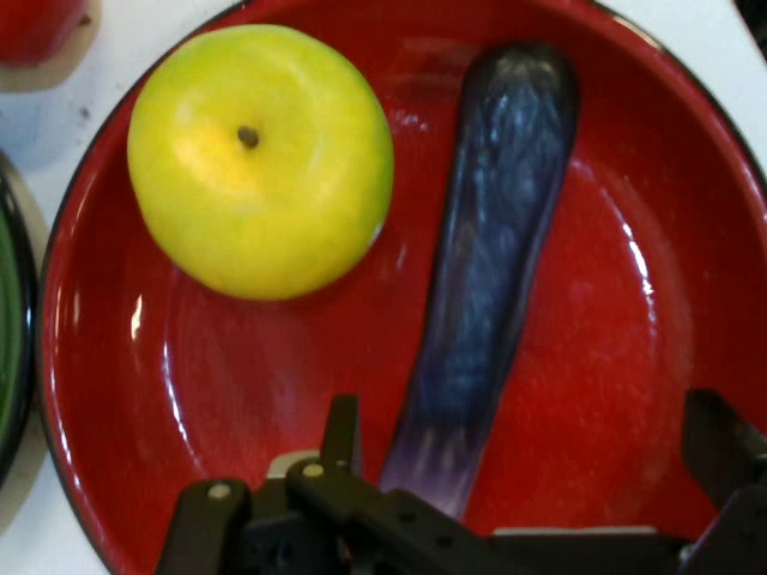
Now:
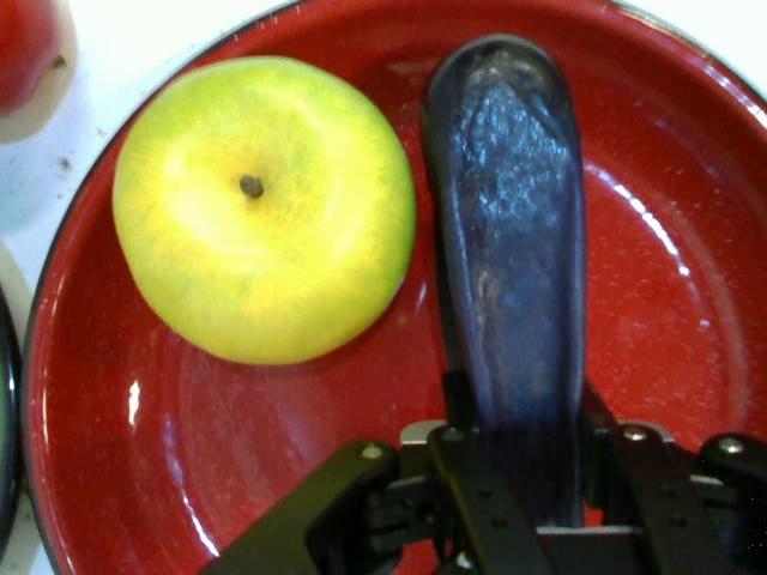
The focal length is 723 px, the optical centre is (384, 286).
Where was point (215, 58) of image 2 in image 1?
[224, 23]
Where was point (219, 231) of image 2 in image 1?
[218, 175]
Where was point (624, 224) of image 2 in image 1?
[585, 197]
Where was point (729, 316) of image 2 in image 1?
[671, 284]
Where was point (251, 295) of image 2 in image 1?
[242, 233]
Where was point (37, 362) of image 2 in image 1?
[53, 285]
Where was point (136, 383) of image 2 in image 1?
[140, 312]
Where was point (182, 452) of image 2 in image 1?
[178, 380]
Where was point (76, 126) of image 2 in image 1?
[96, 80]
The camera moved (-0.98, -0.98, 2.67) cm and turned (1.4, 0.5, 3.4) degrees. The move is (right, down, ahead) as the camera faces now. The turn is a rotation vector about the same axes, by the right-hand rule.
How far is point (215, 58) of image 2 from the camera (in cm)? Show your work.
Same point in image 1: (224, 23)
Lens distortion: small
Corrected for the turn = (224, 23) rotated by (-1.4, -0.5, -3.4) degrees = (204, 52)
Parallax in x = 204 - 215 = -11 px
Pixels from centre = 204 - 384 = -180 px
Depth = (focal length × move right - pixels from centre × move ahead) / parallax = (723 × (-0.98) - (-180) × 2.67) / (-11) = (-708.54 - (-480.6)) / (-11) = -227.94 / (-11) = 20.7 cm
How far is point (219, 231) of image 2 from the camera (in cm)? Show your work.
Same point in image 1: (218, 175)
Lens distortion: small
Corrected for the turn = (218, 175) rotated by (-1.4, -0.5, -3.4) degrees = (206, 203)
Parallax in y = 203 - 231 = -28 px
Pixels from centre = 203 - 286 = -83 px
Depth = (focal length × move down - pixels from centre × move ahead) / parallax = (723 × (-0.98) - (-83) × 2.67) / (-28) = (-708.54 - (-221.61)) / (-28) = -486.93 / (-28) = 17.4 cm
